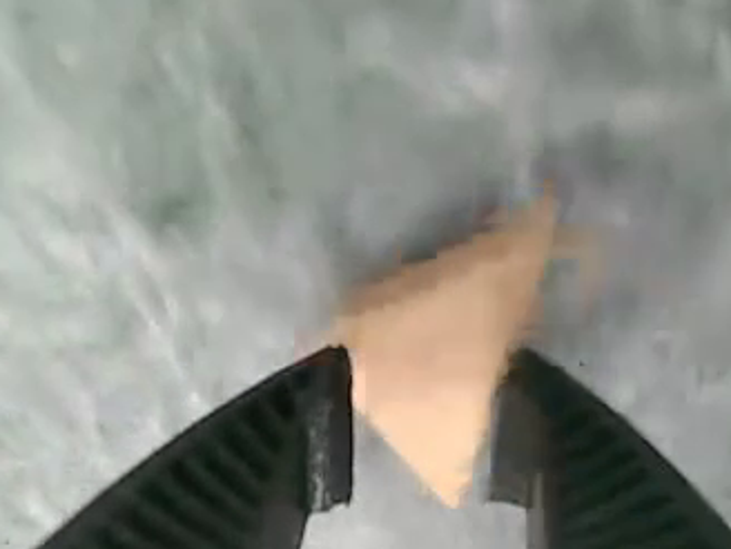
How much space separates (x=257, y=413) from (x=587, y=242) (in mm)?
45

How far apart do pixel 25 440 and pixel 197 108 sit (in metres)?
0.060

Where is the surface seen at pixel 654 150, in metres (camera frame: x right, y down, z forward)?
(0.034, -0.015, 0.118)

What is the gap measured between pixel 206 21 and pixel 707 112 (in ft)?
0.198

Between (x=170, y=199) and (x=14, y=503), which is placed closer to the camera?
(x=170, y=199)

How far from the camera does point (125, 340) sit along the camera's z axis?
14.3cm

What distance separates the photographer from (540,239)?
0.125 meters

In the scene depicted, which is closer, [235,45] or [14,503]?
[235,45]

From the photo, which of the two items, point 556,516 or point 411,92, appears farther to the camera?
point 411,92

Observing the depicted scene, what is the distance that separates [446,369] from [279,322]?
0.92 inches

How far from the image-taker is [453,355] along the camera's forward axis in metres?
0.132

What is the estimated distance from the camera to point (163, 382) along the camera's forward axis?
14.4cm

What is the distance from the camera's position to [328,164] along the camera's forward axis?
12.6cm

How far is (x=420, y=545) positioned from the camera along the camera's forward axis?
0.488 ft

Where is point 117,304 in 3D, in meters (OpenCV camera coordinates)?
(-0.034, 0.004, 0.141)

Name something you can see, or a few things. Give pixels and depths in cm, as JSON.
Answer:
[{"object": "peach triangle", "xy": [449, 322], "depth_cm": 12.9}]

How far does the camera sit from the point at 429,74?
119mm

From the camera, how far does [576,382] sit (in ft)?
0.402
